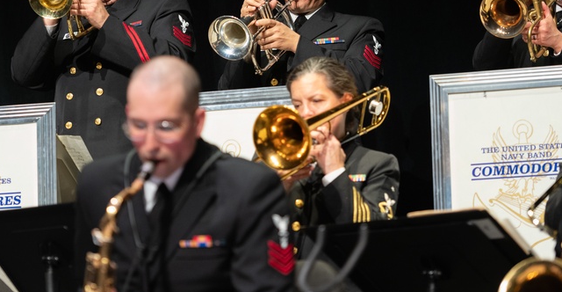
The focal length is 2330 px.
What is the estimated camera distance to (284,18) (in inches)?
463

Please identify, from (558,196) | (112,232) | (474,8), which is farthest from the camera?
(474,8)

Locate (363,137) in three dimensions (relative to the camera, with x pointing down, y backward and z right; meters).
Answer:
(-0.04, -12.36, 0.44)

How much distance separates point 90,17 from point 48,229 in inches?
122

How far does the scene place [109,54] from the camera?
11.0 meters

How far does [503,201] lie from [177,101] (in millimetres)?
3611

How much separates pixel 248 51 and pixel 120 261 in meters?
4.61

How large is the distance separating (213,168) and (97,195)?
0.39m

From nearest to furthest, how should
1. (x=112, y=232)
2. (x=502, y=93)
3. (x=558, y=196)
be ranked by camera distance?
(x=112, y=232) → (x=558, y=196) → (x=502, y=93)

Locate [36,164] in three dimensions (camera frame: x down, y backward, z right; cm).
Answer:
(8, -1069, -113)

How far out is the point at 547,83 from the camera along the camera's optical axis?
32.3 feet

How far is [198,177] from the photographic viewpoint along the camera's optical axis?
261 inches

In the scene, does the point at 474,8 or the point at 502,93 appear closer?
the point at 502,93

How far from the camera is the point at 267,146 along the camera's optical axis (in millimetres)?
8846

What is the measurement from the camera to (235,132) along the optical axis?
10405 millimetres

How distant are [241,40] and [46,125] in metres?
1.18

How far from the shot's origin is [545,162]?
385 inches

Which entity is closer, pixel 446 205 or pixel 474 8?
pixel 446 205

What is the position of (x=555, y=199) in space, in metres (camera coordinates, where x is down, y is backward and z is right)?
(0.19, -8.41, 0.99)

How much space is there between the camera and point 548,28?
10585 mm

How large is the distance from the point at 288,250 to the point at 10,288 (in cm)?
279

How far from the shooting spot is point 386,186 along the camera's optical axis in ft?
30.3
